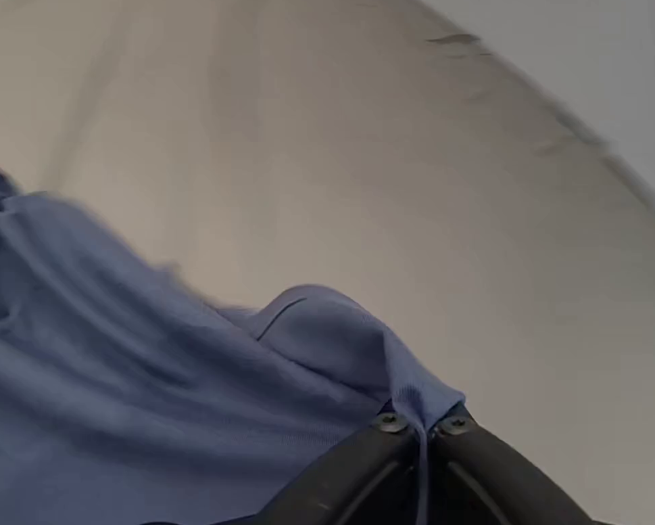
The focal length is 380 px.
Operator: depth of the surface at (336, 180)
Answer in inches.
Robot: It's roughly 13.7 inches from the lens.
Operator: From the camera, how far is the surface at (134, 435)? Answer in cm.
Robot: Estimated at 17.2 centimeters.
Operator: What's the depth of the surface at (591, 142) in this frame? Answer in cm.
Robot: Approximately 84.2 centimeters.
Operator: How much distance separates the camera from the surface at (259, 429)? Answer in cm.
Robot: 19.7 centimeters or so.
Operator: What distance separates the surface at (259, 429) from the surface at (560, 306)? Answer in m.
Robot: Approximately 0.348 meters.
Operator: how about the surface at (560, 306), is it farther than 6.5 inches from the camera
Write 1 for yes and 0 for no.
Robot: 1
